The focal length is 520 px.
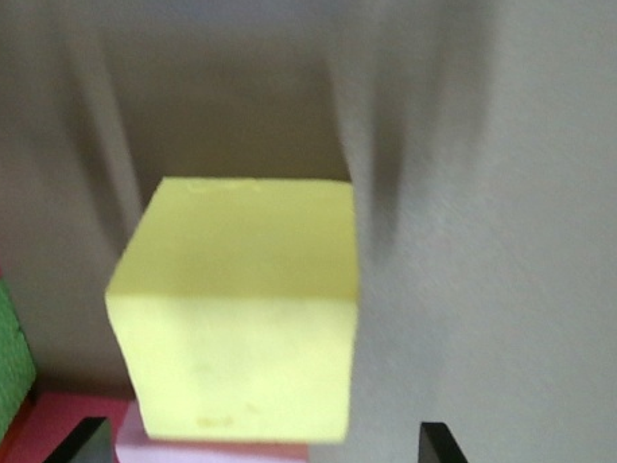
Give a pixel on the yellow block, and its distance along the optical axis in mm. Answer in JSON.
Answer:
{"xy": [235, 312], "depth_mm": 124}

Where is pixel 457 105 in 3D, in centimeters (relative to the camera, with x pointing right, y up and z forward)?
(4.4, 3.7, 15.6)

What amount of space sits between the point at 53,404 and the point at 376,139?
7.76 inches

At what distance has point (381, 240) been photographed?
7.24 inches

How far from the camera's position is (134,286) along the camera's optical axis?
0.126 m

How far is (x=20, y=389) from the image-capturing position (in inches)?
8.78

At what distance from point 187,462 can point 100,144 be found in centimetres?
10.7

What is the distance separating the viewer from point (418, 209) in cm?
17.6

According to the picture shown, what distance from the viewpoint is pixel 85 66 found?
0.154 m

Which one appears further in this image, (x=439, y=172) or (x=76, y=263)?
(x=76, y=263)

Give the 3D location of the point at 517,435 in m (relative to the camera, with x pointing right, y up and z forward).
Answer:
(0.098, -0.096, 0.242)

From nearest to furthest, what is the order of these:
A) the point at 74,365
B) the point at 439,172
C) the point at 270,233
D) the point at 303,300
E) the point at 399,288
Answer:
the point at 303,300, the point at 270,233, the point at 439,172, the point at 399,288, the point at 74,365

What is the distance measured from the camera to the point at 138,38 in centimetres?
14.9

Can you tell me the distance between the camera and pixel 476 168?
16.7 centimetres

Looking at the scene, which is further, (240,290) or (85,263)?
(85,263)

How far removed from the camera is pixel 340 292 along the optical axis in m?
0.125

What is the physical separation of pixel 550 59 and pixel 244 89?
0.285 feet

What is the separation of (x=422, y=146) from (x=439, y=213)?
0.026 meters
